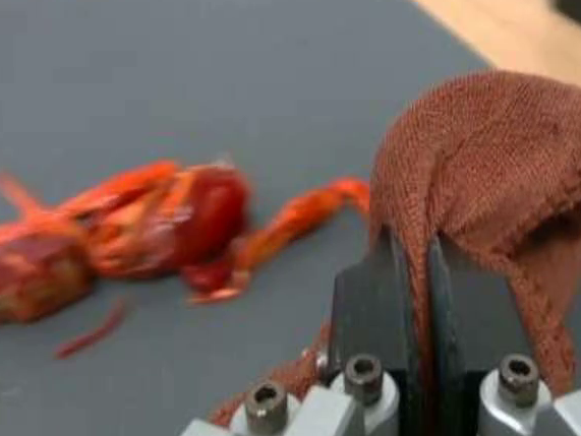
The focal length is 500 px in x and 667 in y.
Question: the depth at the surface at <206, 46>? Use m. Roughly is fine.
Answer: Looks like 0.35 meters.

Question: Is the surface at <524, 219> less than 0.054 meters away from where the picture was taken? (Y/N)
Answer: N

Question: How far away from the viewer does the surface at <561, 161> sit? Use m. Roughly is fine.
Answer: Around 0.13 meters.

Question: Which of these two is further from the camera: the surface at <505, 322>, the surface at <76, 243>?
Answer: the surface at <76, 243>

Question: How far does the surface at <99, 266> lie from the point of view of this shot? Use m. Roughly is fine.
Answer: Its depth is about 0.21 meters.

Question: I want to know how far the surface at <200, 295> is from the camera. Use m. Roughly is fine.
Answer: Estimated at 0.21 meters.

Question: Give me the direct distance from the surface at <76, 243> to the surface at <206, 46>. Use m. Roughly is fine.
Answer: Just about 0.17 meters.

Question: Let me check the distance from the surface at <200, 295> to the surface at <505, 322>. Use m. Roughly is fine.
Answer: They're about 0.14 meters apart.

